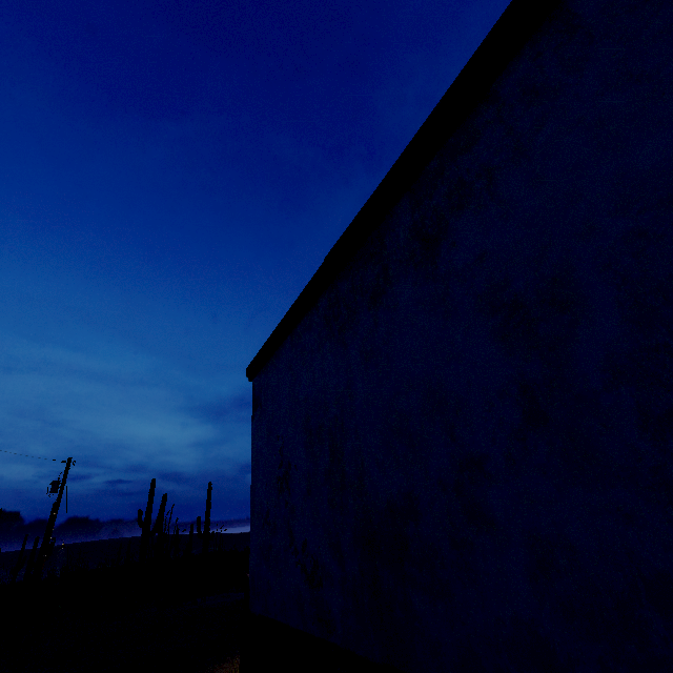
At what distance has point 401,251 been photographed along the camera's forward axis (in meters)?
2.73

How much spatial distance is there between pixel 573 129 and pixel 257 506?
5052 mm

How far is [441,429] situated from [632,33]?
212 cm

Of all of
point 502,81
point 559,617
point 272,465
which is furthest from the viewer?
point 272,465

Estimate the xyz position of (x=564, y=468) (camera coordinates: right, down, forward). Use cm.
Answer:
(99, 57, 146)

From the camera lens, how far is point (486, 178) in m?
2.09

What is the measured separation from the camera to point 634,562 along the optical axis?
3.99ft

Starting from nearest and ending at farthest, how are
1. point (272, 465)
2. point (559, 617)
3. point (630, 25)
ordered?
point (559, 617), point (630, 25), point (272, 465)

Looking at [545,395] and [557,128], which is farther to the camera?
[557,128]

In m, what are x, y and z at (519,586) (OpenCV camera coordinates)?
(0.84, 1.14, 1.54)

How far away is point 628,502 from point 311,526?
8.87ft

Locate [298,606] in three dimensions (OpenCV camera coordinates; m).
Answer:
(-0.37, 2.60, 3.25)

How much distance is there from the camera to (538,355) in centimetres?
163

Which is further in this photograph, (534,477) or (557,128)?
(557,128)

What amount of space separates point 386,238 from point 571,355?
183 centimetres

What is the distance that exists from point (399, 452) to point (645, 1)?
8.61 feet

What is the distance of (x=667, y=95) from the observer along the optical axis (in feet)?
4.44

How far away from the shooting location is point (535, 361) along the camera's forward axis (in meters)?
1.64

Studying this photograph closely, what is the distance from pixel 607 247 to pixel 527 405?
2.56ft

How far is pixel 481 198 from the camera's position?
2.10 meters

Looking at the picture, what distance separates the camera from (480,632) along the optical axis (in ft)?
5.46

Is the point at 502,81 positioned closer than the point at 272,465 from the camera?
Yes

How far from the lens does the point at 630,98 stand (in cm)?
147
